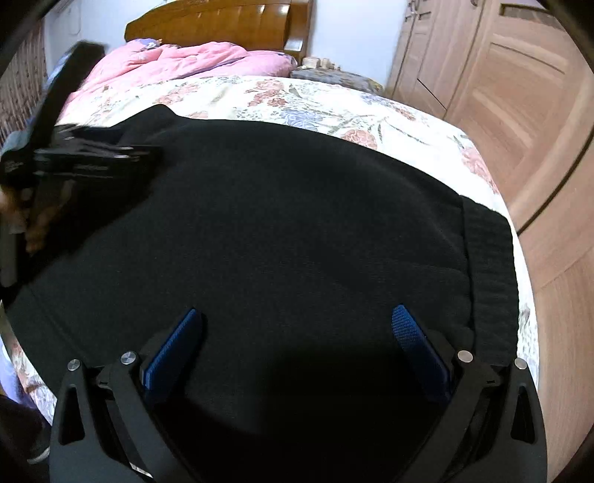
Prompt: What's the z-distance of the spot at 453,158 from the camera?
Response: approximately 25.8cm

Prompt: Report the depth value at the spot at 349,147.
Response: approximately 17.2cm

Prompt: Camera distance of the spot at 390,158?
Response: approximately 17.8cm

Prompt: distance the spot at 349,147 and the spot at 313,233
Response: approximately 8.7cm

